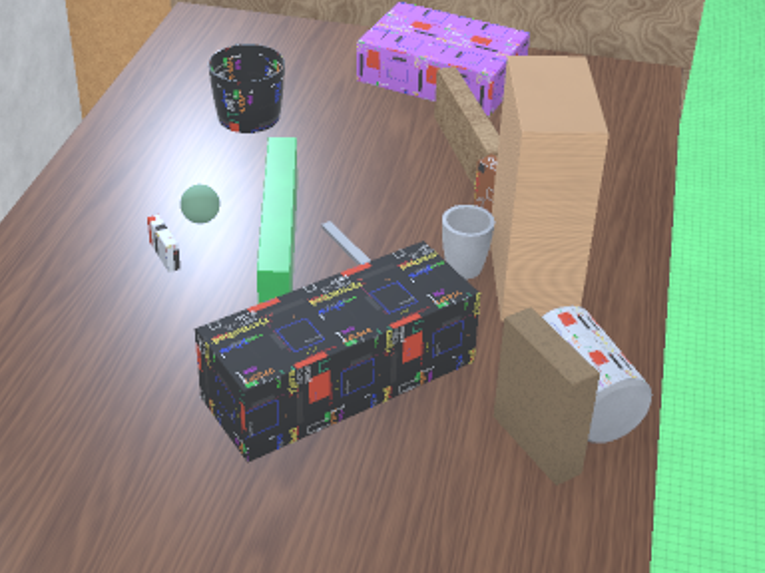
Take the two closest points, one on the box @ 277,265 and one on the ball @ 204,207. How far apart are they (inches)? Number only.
2.0
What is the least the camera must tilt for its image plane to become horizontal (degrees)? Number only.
50
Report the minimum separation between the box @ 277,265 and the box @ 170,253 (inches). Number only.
3.4
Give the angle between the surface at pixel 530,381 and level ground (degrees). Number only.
90
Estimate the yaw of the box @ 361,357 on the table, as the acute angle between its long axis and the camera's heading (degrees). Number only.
56
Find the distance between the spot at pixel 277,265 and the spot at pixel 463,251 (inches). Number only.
7.5
